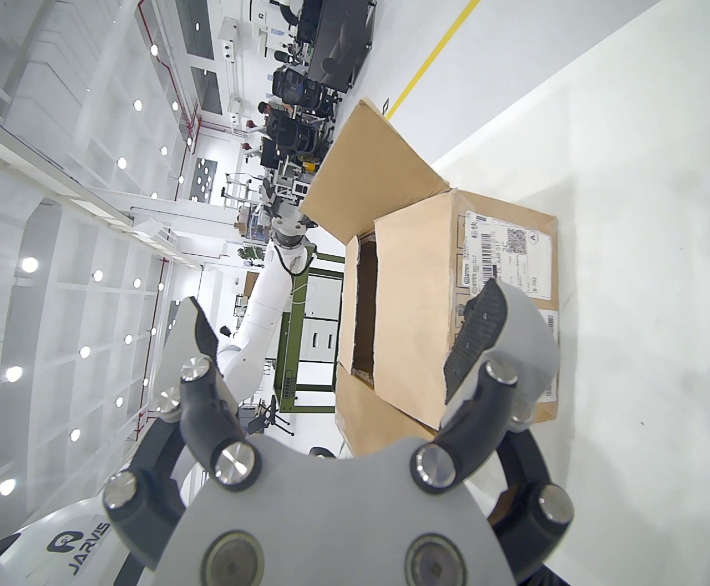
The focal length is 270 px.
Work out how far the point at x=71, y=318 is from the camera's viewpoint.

171.3 in.

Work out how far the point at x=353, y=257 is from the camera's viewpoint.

19.3 in.

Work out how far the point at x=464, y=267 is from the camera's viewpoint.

9.9 in.

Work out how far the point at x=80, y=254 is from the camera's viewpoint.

177.0 in.

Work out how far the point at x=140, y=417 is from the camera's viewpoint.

241.1 in.

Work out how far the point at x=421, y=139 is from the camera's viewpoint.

71.1 in.

